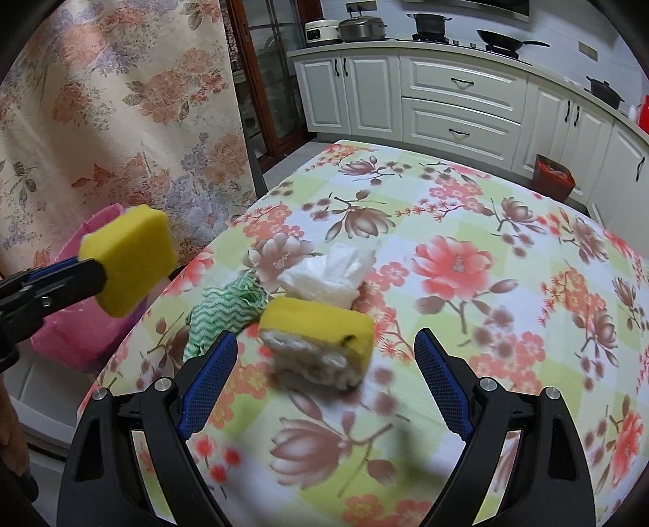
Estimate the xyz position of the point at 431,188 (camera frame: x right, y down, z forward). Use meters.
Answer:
(0.129, -0.098, 0.277)

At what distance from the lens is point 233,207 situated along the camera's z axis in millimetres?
579

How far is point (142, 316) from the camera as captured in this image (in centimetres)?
22.4

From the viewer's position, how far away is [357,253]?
0.576 ft

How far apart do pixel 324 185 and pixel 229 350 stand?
0.843 ft

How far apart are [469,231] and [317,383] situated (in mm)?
203

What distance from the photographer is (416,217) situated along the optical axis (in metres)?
0.247

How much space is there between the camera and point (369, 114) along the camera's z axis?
1420mm

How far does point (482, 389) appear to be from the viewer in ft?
0.214

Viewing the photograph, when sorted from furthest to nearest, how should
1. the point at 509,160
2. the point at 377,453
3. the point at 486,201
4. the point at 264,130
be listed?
1. the point at 264,130
2. the point at 509,160
3. the point at 486,201
4. the point at 377,453

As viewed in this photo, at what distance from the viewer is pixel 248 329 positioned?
197mm

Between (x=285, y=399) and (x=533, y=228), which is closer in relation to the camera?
(x=285, y=399)

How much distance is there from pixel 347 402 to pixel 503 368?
11.6 cm

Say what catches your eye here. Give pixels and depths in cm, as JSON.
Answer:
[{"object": "table", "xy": [506, 324], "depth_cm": 15.7}, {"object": "crumpled white tissue", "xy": [328, 271], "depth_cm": 16.8}, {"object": "green-white wavy cloth", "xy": [223, 312], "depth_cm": 17.7}]

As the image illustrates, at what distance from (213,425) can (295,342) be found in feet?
0.345

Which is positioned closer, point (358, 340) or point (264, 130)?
point (358, 340)

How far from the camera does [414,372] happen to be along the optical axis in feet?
0.503

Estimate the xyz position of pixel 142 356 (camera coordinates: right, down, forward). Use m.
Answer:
(-0.185, 0.090, 0.191)
